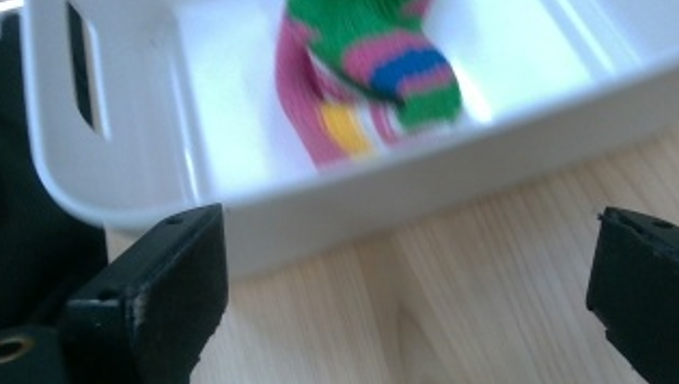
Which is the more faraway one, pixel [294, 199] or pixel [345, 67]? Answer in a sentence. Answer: Between pixel [294, 199] and pixel [345, 67], the greater distance from the camera belongs to pixel [345, 67].
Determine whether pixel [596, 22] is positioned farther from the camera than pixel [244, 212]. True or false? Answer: True.
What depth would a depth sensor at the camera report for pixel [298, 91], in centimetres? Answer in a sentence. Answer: Pixel [298, 91] sits 21.2 cm from the camera.
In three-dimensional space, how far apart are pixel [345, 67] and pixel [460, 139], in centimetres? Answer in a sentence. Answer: Pixel [345, 67] and pixel [460, 139] sit about 6.2 cm from each other.
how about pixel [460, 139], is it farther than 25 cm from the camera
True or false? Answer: False.
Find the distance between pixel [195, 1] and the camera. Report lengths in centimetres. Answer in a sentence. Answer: The camera is separated from pixel [195, 1] by 29.8 cm.
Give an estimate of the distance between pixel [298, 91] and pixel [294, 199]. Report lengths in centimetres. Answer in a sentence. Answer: distance from pixel [298, 91] to pixel [294, 199] is roughly 7.7 cm
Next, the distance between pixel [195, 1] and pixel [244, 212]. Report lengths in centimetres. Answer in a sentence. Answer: Taking depth into account, pixel [195, 1] and pixel [244, 212] are 20.4 cm apart.
